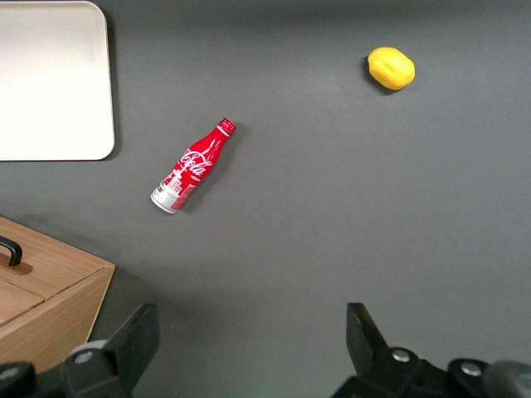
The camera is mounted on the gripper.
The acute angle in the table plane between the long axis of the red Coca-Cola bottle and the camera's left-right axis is 50°.
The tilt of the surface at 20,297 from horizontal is 86°.
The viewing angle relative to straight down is 6°.
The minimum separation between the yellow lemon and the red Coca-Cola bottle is 242 mm.
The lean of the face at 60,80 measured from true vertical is 90°.
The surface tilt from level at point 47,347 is 88°.
